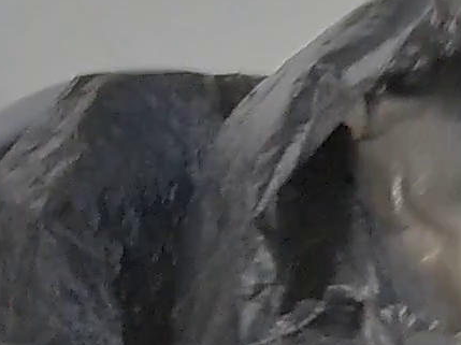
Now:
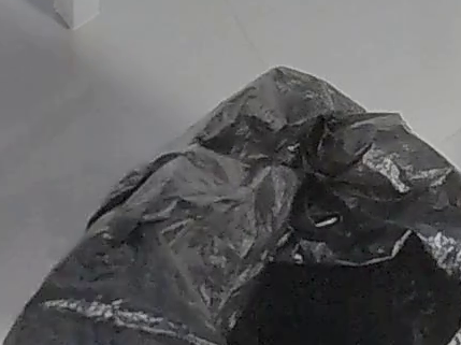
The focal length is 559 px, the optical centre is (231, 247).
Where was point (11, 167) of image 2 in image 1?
out of view
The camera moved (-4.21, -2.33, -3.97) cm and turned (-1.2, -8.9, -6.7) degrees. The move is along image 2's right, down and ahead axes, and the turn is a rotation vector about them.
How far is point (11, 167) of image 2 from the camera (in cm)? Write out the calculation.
In image 1: out of view, so can't triangulate
Depth ≈ 41.0 cm
